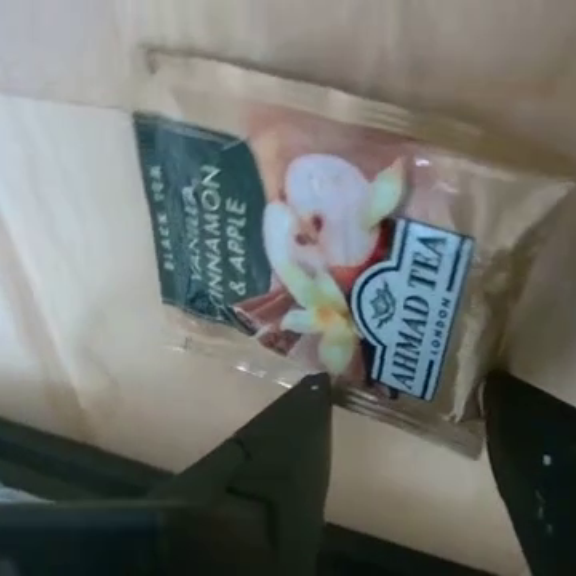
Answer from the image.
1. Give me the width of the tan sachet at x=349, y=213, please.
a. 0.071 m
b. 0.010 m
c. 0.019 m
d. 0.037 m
a. 0.071 m
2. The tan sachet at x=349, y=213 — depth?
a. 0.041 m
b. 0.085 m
b. 0.085 m
